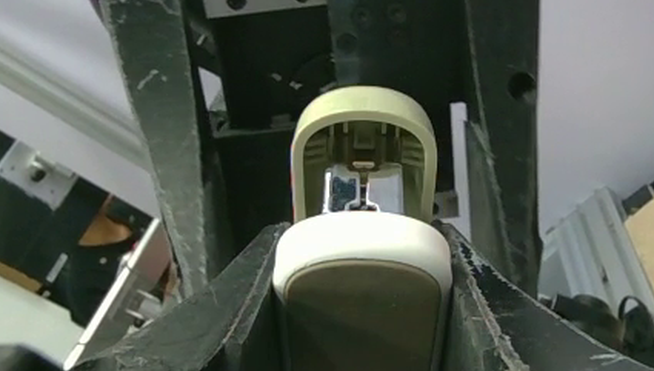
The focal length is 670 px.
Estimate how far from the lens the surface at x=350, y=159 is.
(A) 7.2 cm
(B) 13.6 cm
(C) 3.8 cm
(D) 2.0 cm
B
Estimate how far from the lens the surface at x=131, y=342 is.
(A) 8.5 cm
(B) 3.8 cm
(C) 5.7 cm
A
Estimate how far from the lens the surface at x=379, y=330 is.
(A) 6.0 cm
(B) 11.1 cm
B
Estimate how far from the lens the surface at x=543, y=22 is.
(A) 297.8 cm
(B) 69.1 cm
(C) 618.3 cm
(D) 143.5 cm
B
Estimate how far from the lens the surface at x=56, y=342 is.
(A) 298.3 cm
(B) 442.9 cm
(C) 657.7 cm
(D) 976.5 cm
A
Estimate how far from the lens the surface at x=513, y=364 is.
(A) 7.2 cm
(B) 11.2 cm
A
